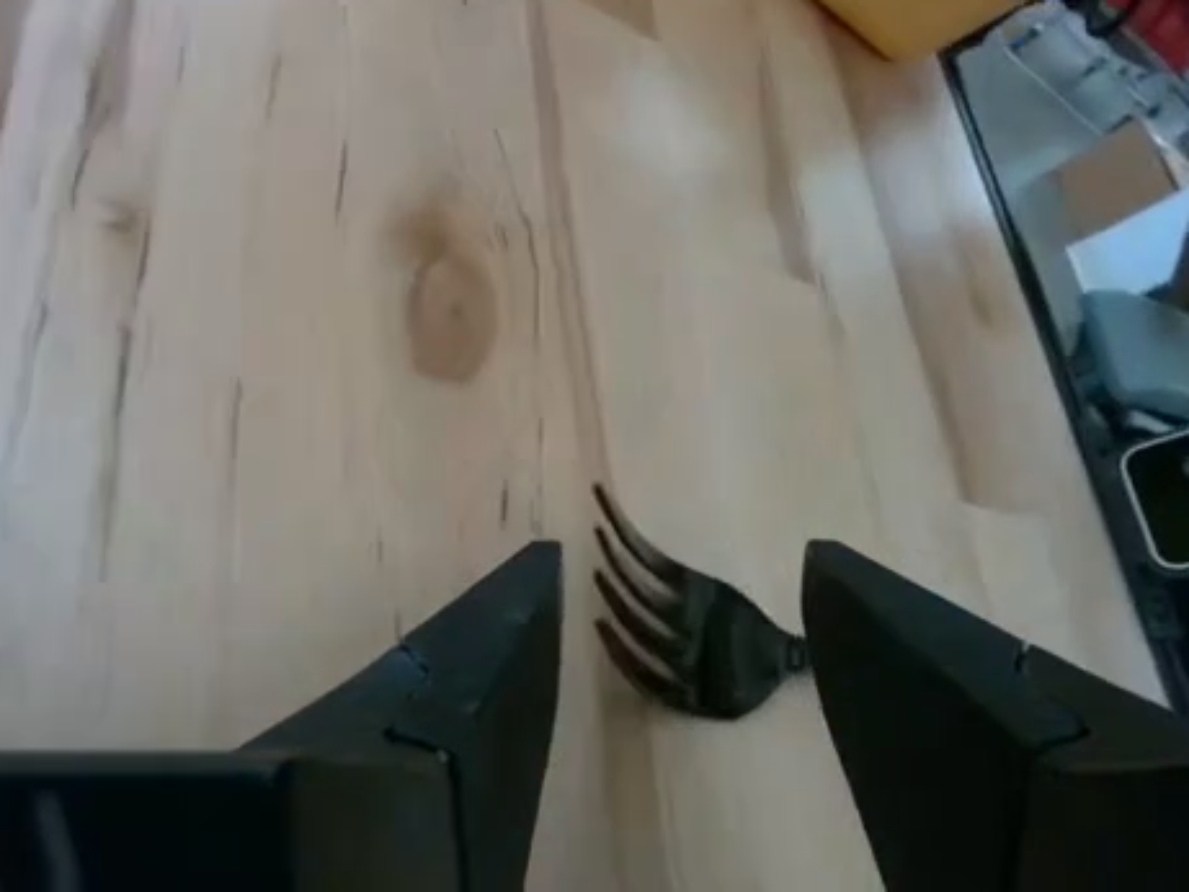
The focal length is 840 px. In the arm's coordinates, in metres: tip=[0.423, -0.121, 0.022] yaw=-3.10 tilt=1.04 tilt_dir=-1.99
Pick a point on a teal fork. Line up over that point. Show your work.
Teal fork: at (674, 640)
Spot straight below the gripper: (558, 639)
Error right in the image ≈ 0.023 m
Error up in the image ≈ 0.004 m
Image right, in the arm's axes = (cos(yaw), sin(yaw)) = (cos(-3.10), sin(-3.10)) = (-0.999, -0.042)
Image up, in the arm's axes = (-sin(yaw), cos(yaw)) = (0.042, -0.999)
Move = error right × image right + error up × image up = 0.023 × (-0.999, -0.042) + 0.004 × (0.042, -0.999) = (-0.023, -0.005) m
Goal = tip + move = (0.423, -0.121) + (-0.023, -0.005) = (0.400, -0.126) m
Length of the move = √((-0.023)² + (-0.005)²) = 0.024 m
Lined up to begin with (within 0.02 m)? 0.024 ≥ 0.02, so no
